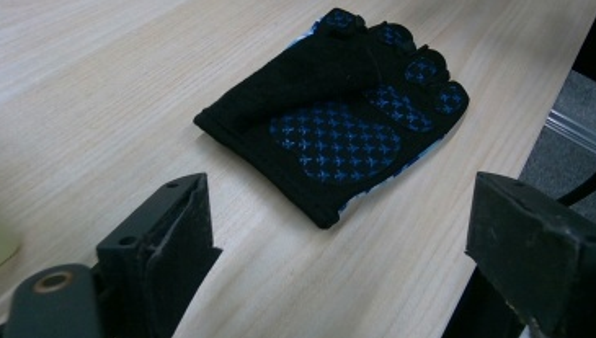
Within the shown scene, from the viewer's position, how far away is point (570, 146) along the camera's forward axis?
1.068 meters

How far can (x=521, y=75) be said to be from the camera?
0.194 m

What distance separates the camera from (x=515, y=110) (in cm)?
18.0

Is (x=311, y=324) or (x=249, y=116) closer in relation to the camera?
(x=311, y=324)

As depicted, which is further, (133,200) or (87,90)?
(87,90)

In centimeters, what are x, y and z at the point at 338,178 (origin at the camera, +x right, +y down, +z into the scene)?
(1.6, 0.4, 13.8)

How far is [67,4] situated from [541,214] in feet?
0.734

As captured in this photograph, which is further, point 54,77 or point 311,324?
point 54,77

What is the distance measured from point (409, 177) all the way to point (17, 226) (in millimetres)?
148

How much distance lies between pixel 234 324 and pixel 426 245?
0.252 feet

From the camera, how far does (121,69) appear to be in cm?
16.6

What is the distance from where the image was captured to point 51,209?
5.10 inches

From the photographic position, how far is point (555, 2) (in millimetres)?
236

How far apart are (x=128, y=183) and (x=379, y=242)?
0.099m

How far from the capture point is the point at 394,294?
0.126 meters

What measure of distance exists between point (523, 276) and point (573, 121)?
4.475ft

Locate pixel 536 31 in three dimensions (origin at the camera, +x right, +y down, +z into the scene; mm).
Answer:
(152, -87, 217)

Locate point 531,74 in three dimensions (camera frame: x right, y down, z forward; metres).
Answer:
(0.134, -0.054, 0.196)

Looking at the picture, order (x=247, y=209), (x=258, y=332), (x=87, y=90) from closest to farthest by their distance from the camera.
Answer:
1. (x=258, y=332)
2. (x=247, y=209)
3. (x=87, y=90)

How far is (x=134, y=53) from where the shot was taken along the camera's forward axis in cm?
17.3

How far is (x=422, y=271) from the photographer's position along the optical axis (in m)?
0.131

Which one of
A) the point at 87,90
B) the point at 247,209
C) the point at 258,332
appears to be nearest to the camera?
the point at 258,332

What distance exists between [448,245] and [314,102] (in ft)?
0.268
